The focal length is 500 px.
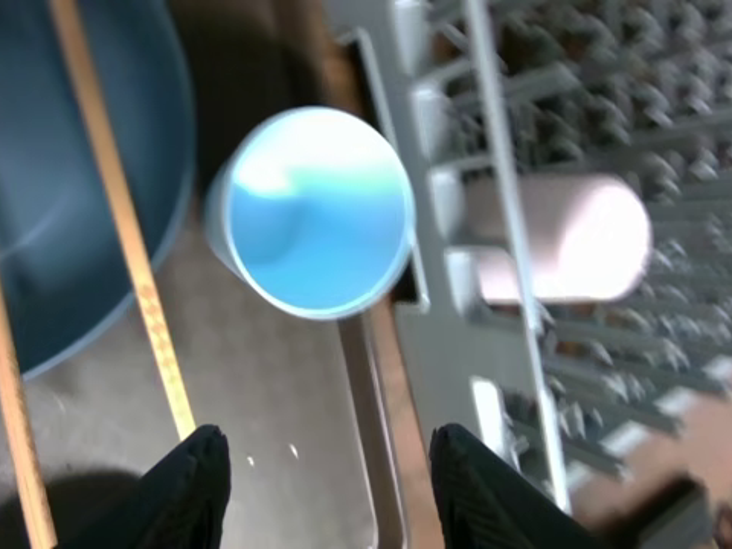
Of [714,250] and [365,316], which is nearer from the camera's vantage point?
[365,316]

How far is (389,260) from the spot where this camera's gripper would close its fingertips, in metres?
0.114

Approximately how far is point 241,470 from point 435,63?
22.6 centimetres

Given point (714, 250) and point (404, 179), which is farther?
point (714, 250)

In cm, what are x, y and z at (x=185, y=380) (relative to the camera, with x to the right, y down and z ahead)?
(-9.1, 5.3, 24.1)

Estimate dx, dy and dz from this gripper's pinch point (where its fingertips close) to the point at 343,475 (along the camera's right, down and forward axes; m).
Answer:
(-0.005, 0.085, 0.199)

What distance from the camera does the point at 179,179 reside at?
18.9cm

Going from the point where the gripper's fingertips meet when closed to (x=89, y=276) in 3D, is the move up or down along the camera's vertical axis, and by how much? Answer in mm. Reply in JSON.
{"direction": "up", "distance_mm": 33}

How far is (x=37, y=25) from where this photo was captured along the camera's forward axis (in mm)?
196

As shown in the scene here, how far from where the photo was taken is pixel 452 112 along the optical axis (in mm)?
234

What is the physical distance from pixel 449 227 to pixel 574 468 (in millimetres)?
219

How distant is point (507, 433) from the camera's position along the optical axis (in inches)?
10.80

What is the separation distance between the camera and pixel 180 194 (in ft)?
0.614

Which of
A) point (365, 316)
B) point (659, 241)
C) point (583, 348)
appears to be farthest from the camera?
point (659, 241)

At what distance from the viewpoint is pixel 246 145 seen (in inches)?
6.53

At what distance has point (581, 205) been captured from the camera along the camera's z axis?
0.752 feet

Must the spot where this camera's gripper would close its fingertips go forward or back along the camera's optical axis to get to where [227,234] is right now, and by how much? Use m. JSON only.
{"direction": "forward", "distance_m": 0.067}

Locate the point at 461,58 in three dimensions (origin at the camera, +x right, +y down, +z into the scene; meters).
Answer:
(0.040, -0.091, 0.212)

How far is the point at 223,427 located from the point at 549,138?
0.887 ft

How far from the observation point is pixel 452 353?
0.270 meters

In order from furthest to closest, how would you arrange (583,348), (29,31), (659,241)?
(659,241), (583,348), (29,31)

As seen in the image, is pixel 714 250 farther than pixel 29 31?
Yes

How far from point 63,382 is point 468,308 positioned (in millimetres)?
195

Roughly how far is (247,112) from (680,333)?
0.380 metres

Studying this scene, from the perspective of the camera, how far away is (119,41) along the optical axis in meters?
0.194

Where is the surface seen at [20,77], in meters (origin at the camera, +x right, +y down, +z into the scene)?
(-0.144, -0.083, 0.194)

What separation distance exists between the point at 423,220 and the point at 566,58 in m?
0.178
